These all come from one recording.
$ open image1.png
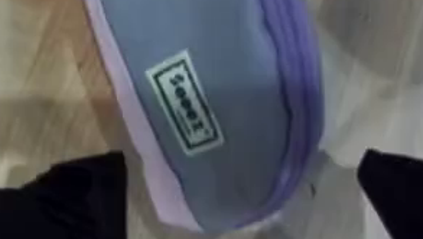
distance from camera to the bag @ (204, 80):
20.4 centimetres
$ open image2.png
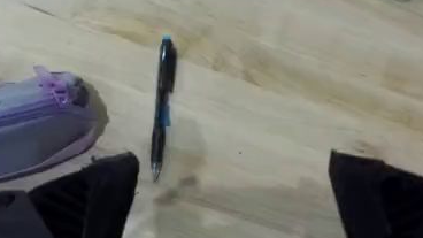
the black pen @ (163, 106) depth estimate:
42.6 centimetres
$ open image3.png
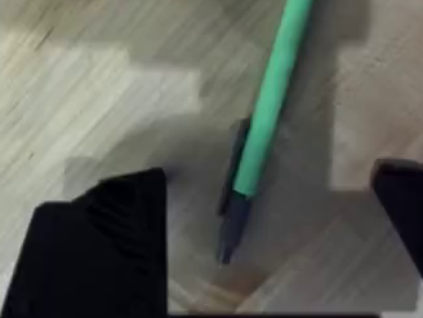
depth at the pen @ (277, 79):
19.9 centimetres
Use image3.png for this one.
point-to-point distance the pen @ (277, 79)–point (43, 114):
10.2 centimetres
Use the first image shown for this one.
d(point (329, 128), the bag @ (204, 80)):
11.1 centimetres
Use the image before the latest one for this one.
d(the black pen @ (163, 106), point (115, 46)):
8.1 centimetres
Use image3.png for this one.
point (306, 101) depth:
20.8 centimetres
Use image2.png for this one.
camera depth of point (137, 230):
40.8 centimetres
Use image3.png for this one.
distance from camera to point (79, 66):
19.6 centimetres
